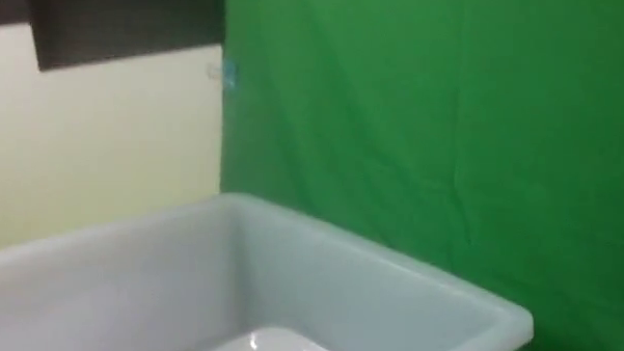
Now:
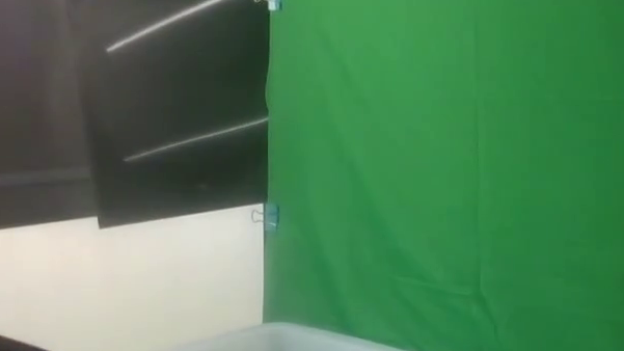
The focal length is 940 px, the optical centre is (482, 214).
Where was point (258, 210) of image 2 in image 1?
[215, 64]
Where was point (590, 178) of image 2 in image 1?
[582, 83]
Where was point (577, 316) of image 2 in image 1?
[555, 227]
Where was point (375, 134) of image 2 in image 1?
[346, 2]
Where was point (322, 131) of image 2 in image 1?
out of view
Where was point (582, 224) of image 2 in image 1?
[570, 133]
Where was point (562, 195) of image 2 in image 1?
[550, 98]
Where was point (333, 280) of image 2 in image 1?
[295, 155]
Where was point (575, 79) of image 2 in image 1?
out of view
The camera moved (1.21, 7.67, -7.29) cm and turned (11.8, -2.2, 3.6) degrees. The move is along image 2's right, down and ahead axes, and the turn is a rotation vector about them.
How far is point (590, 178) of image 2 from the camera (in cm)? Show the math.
Match in image 1: (582, 83)
Lens distortion: small
With the camera's turn undone = (582, 83) rotated by (-11.8, 2.2, -3.6) degrees = (615, 270)
Disparity in y = 270 - 178 = 92 px
Pixels from centre = 270 - 214 = 56 px
Depth = (focal length * move down - pixels from centre * move ahead) / disparity = (940 * 7.67 - 56 * (-7.29)) / 92 = (7209.8 - (-408.24)) / 92 = 7618.04 / 92 = 82.8 cm
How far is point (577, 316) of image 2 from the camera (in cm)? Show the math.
Match in image 1: (555, 227)
Lens distortion: small
With the camera's turn undone = (555, 227) rotated by (-11.8, 2.2, -3.6) degrees = (601, 418)
Disparity in y = 418 - 316 = 102 px
Pixels from centre = 418 - 214 = 204 px
Depth = (focal length * move down - pixels from centre * move ahead) / disparity = (940 * 7.67 - 204 * (-7.29)) / 102 = (7209.8 - (-1487.16)) / 102 = 8696.96 / 102 = 85.3 cm
